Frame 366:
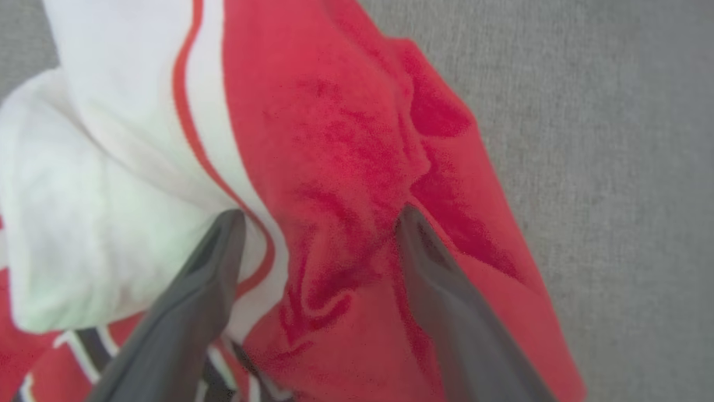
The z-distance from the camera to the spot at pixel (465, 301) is 0.07 m.
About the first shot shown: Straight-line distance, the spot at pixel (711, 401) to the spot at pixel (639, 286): 0.05 m.
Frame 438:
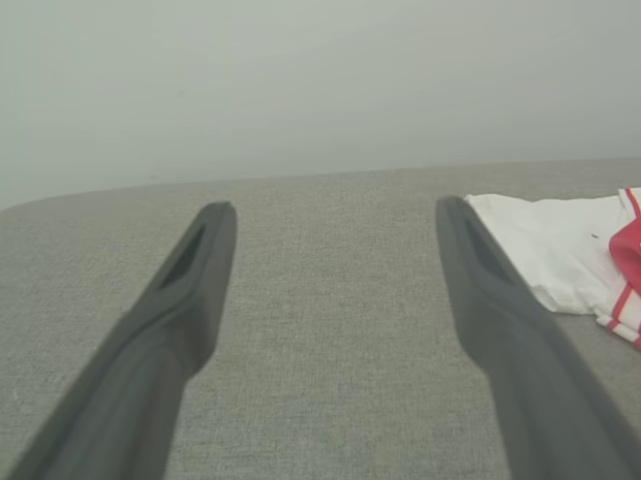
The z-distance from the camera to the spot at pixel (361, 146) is 0.64 m.
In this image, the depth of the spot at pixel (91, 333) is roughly 0.32 m.
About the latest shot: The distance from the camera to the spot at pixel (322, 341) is 0.29 m.
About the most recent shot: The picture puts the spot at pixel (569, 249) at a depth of 0.32 m.
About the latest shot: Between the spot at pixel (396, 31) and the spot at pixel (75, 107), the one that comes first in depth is the spot at pixel (396, 31).
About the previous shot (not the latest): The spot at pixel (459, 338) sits 0.07 m from the camera.
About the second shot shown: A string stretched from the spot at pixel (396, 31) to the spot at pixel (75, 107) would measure 0.41 m.
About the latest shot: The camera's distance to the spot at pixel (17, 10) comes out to 0.58 m.
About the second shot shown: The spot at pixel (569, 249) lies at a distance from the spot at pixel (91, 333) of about 0.30 m.
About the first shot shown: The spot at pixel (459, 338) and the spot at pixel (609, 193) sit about 0.12 m from each other.
